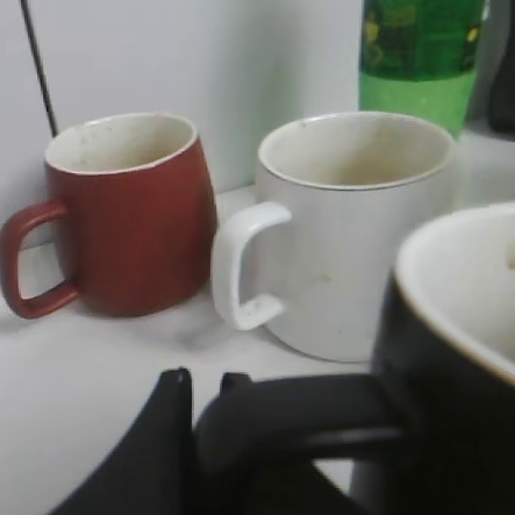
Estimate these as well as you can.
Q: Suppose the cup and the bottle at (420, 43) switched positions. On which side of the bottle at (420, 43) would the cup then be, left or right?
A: Right.
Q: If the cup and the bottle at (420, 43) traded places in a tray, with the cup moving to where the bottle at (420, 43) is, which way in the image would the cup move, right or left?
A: Right.
